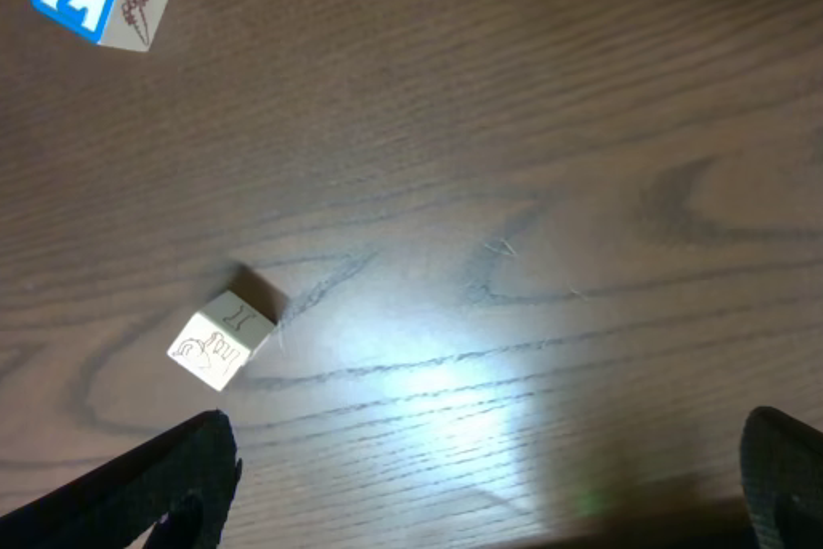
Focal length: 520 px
What's the minimum gripper opening that fits around the block @ (226, 330)? A rough figure will do. Tell me briefly. Answer: The width across the block @ (226, 330) works out to 3 cm.
Tell me the distance from the viewpoint to the block @ (226, 330). A rough figure will do. Answer in a sentence. Answer: Judging by eye, the block @ (226, 330) is 24 cm from the camera.
